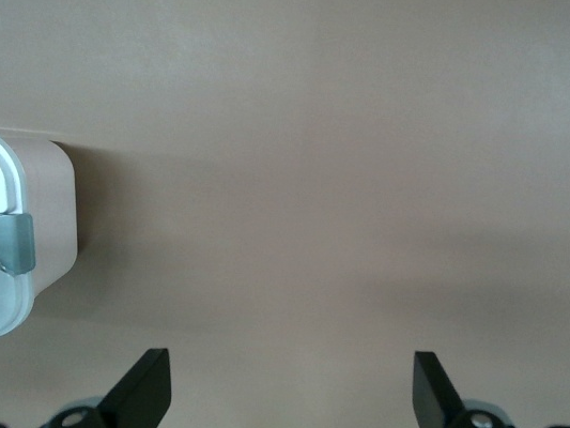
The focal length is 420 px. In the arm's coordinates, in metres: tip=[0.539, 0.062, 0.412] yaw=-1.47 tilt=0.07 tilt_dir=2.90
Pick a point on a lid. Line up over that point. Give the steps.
Lid: pixel (5, 223)
Spot straight below the gripper: (320, 199)
Offset right in the image ≈ -0.318 m
Offset up in the image ≈ 0.003 m
Image right, in the arm's axes = (cos(yaw), sin(yaw)) = (cos(-1.47), sin(-1.47)) = (0.101, -0.995)
Image up, in the arm's axes = (-sin(yaw), cos(yaw)) = (0.995, 0.101)
Move = offset right * image right + offset up * image up = -0.318 * (0.101, -0.995) + 0.003 * (0.995, 0.101) = (-0.029, 0.317) m
Target = tip + move = (0.539, 0.062) + (-0.029, 0.317) = (0.510, 0.379) m
Length of the move = sqrt((-0.029)^2 + 0.317^2) = 0.318 m
Lined up already (within 0.02 m)? 0.318 >= 0.02, so no
